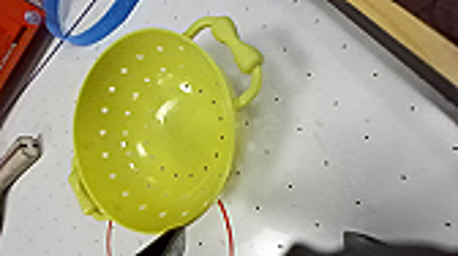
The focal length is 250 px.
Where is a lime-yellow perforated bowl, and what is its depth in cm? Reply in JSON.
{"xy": [159, 104], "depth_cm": 19.1}
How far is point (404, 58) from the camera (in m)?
0.127
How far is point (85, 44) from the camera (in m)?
0.291
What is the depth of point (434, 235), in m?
0.112
